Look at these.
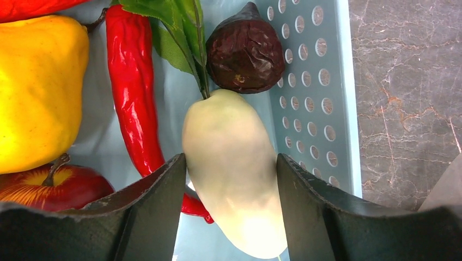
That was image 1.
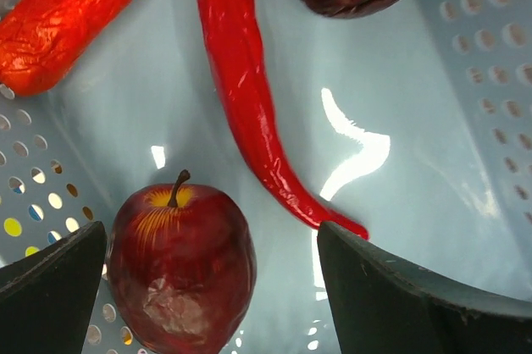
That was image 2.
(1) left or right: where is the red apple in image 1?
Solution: left
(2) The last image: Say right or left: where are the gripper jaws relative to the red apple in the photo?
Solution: right
